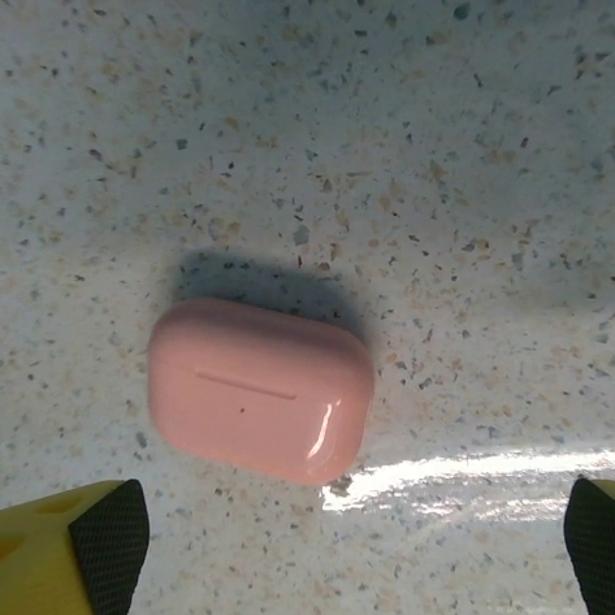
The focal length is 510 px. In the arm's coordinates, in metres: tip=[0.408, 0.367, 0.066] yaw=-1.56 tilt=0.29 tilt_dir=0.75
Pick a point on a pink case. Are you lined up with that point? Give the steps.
Pink case: pixel (259, 390)
Where the gripper would land: (389, 398)
Error right in the picture ~ -0.028 m
Error up in the picture ~ 0.009 m
Picture right, in the arm's axes = (cos(yaw), sin(yaw)) = (cos(-1.56), sin(-1.56)) = (0.011, -1.000)
Picture up, in the arm's axes = (-sin(yaw), cos(yaw)) = (1.000, 0.011)
Move = error right * picture right + error up * picture up = -0.028 * (0.011, -1.000) + 0.009 * (1.000, 0.011) = (0.009, 0.028) m
Target = tip + move = (0.408, 0.367) + (0.009, 0.028) = (0.417, 0.395) m
Length of the move = sqrt(0.009**2 + 0.028**2) = 0.029 m
Lined up (within 0.02 m)? 0.029 >= 0.02, so no
